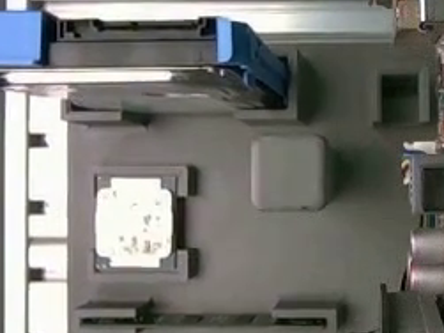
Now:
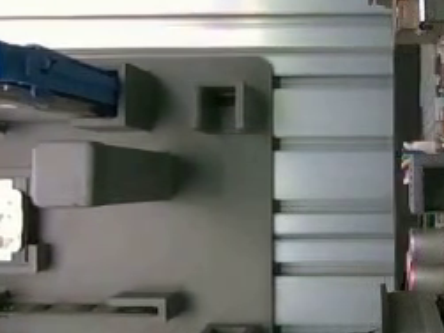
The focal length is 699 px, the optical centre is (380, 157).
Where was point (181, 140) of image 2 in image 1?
[342, 135]
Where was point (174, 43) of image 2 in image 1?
[331, 28]
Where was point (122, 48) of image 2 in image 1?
[280, 33]
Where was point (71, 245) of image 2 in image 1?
[221, 250]
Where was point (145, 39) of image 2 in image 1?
[300, 24]
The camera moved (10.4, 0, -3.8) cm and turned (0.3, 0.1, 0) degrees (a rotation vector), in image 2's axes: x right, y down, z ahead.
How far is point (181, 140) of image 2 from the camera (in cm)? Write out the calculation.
In image 1: (342, 135)
Lens distortion: small
Without the rotation = (342, 135) rotated by (-0.3, -0.1, 0) degrees = (341, 139)
Parallax in x = 341 - 181 = 160 px
Pixels from centre = 341 - 380 = -39 px
Depth = (focal length × move right - pixels from centre × move ahead) / parallax = (699 × 10.4 - (-39) × (-3.8)) / 160 = (7269.6 - 148.2) / 160 = 7121.4 / 160 = 44.5 cm
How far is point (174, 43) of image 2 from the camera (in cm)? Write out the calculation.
In image 1: (331, 28)
Lens distortion: small
Without the rotation = (331, 28) rotated by (-0.3, -0.1, 0) degrees = (330, 32)
Parallax in x = 330 - 174 = 156 px
Pixels from centre = 330 - 380 = -50 px
Depth = (focal length × move right - pixels from centre × move ahead) / parallax = (699 × 10.4 - (-50) × (-3.8)) / 156 = (7269.6 - 190) / 156 = 7079.6 / 156 = 45.4 cm
